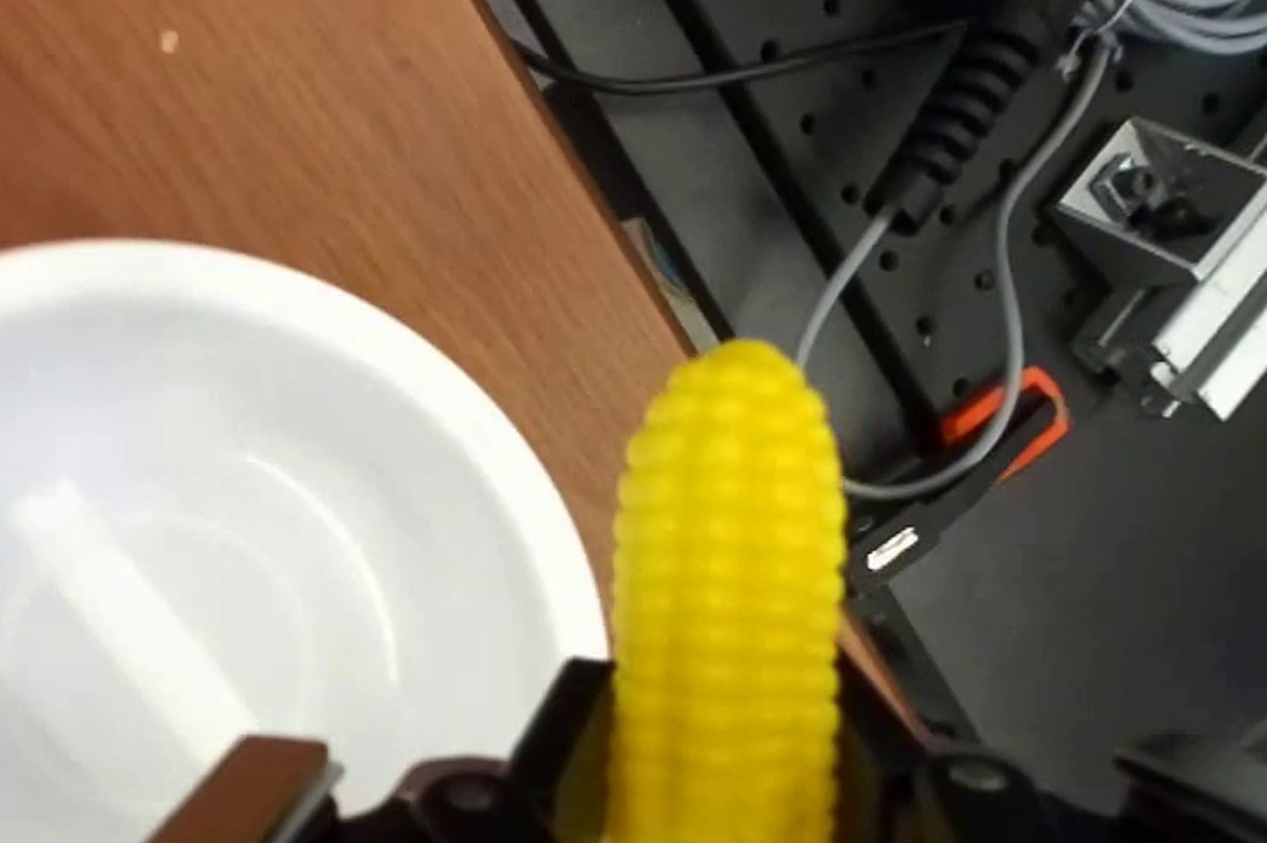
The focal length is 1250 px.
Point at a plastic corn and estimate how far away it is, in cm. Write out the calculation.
Position in the image: (730, 544)
Edges: (616, 665), (834, 674)
Size in pixels = sqrt((834 - 616)^2 + (674 - 665)^2) = 218 px
Actual size ≈ 2.6 cm
Depth = focal length * actual size / size in pixels = 1250 * 2.6 / 218 = 14.9 cm
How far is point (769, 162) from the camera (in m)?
0.40
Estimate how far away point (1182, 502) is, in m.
0.46
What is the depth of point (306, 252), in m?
0.33
